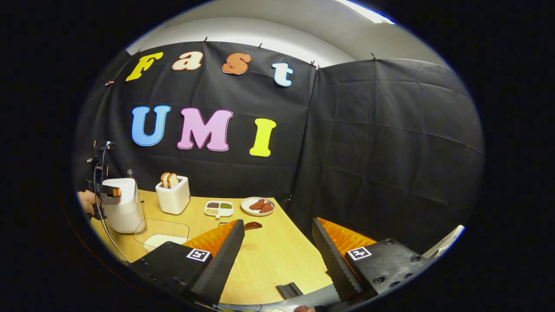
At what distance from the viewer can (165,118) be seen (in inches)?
25.61

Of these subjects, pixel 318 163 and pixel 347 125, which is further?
pixel 318 163

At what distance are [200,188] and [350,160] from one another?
3.401 feet

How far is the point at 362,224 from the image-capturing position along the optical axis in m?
0.642

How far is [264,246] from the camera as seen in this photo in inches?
17.98

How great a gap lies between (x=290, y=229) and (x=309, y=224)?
50.4cm

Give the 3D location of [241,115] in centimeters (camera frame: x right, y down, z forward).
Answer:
(-25.6, -34.1, 89.2)

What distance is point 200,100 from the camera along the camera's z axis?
29.22 inches

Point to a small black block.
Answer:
[290,290]

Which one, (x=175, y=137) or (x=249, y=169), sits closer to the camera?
(x=175, y=137)

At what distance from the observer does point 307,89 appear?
1080 millimetres

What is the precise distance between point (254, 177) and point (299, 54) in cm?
143.7

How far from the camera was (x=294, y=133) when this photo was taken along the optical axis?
1.109 metres

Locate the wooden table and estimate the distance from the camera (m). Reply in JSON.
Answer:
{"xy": [269, 259], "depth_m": 0.386}

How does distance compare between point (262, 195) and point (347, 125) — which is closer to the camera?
point (347, 125)

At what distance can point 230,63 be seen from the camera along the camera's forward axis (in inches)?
29.55

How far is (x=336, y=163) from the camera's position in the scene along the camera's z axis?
2.914ft

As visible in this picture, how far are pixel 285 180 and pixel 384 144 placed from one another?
83.2 centimetres

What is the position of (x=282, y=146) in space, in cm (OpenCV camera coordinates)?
(3.3, -11.4, 108.7)
